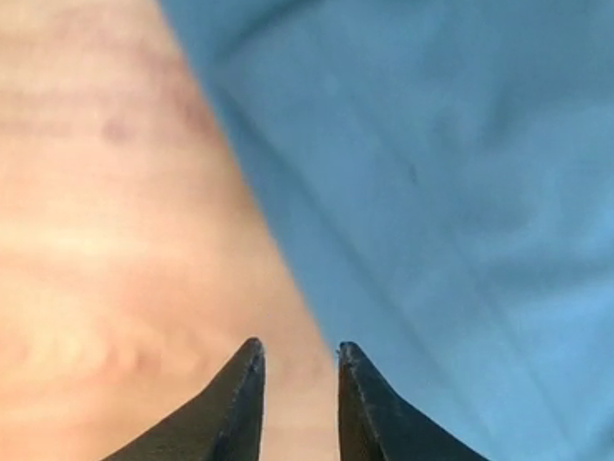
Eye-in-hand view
> Calculate the distance from point x=80, y=448 to point x=470, y=50. [centimeters] A rough figure will do. Return JSON.
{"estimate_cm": 17}
> Calculate the distance from point x=253, y=349 to point x=166, y=347. [centimeters] A rough figure will do. Return JSON.
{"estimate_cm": 7}
> Calculate the distance from point x=198, y=443 to point x=324, y=0. [centimeters] A rough figure will do. Return JSON.
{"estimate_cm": 11}
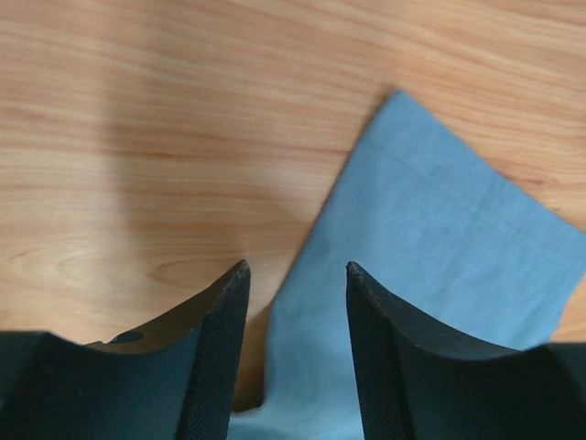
> Calculate the distance from point x=298, y=200 to point x=154, y=198. [centimeters] A rough figure will do. Return JSON.
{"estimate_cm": 6}
> Calculate the distance from point x=213, y=337 to point x=142, y=287. [centimeters] A rough figure will do. Return JSON.
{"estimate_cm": 7}
> Calculate the distance from point x=219, y=221 to point x=31, y=81. [centimeters] A rough figure will do. Return JSON.
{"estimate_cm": 7}
